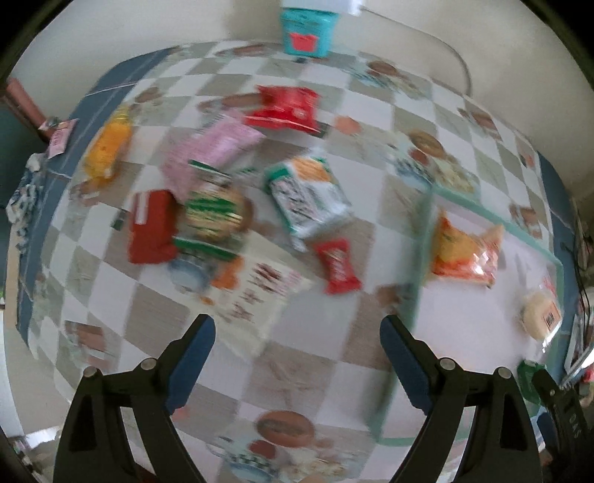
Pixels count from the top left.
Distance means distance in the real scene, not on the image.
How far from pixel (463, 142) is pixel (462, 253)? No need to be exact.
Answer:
Roughly 197mm
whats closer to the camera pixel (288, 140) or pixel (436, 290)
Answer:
Pixel (436, 290)
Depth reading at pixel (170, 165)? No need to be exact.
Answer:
Roughly 177mm
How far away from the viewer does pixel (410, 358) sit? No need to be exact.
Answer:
Roughly 74mm
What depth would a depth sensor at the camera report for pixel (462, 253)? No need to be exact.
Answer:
Roughly 151mm
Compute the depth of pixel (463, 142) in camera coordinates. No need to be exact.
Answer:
Roughly 224mm
